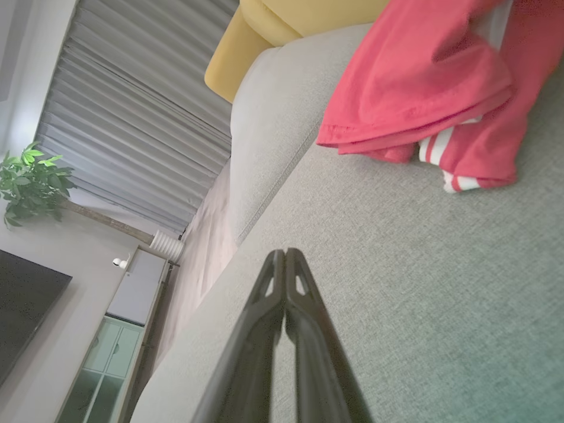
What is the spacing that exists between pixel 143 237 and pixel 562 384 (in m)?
3.884

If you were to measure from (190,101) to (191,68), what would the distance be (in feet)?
1.158

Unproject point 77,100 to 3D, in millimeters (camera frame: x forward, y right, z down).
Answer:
(3405, -2360, -1281)

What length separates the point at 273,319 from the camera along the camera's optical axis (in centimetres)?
7.2

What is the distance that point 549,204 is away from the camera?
0.407ft

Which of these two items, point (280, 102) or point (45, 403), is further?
point (45, 403)

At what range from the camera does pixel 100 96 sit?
3416 mm

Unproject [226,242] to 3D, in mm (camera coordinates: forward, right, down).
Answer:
(2055, -396, 221)

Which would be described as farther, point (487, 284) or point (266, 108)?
point (266, 108)

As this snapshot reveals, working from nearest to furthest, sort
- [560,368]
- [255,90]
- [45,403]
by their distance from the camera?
[560,368], [255,90], [45,403]

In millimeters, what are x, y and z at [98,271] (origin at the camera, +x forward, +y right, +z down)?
(2927, -1882, 610)

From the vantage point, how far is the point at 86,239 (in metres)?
3.169

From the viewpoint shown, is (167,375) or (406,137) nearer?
(406,137)

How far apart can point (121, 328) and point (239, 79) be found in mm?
2331

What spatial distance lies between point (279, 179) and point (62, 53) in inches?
152.17

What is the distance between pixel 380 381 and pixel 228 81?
2.889 meters

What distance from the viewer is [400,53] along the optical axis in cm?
17.3

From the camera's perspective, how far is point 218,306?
0.385 meters

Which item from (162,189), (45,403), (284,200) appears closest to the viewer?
(284,200)

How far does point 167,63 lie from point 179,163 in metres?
1.149

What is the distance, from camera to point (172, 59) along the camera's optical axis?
333.6cm

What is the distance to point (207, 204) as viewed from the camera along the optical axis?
11.898 ft

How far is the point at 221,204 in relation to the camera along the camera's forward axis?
283.9 cm
